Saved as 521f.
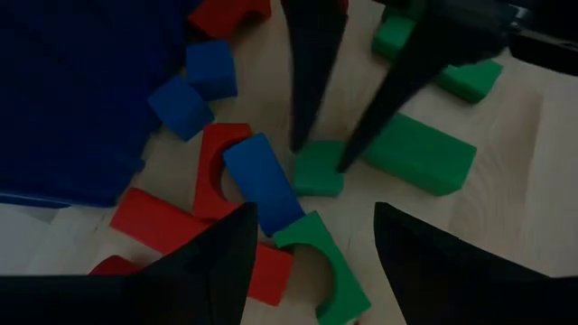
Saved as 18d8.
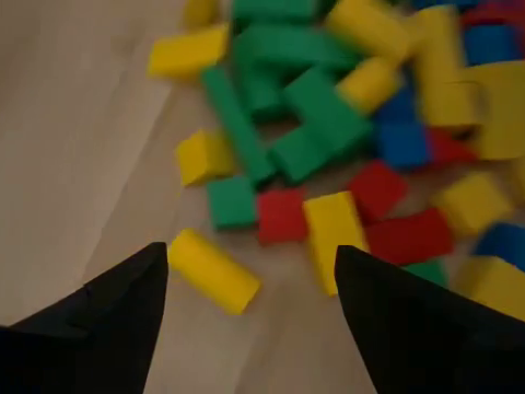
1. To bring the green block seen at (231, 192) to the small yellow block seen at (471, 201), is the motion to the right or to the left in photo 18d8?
right
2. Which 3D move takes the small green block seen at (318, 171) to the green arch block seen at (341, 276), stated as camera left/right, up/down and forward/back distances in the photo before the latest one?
11 millimetres right, then 57 millimetres down, then 19 millimetres back
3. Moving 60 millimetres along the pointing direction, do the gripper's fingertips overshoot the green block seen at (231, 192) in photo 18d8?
no
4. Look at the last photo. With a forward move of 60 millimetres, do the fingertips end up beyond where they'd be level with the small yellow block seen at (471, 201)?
no
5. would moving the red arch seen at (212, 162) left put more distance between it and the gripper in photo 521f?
yes
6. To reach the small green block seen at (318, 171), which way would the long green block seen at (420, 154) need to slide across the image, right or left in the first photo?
left
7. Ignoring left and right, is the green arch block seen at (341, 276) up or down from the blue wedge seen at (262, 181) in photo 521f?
down
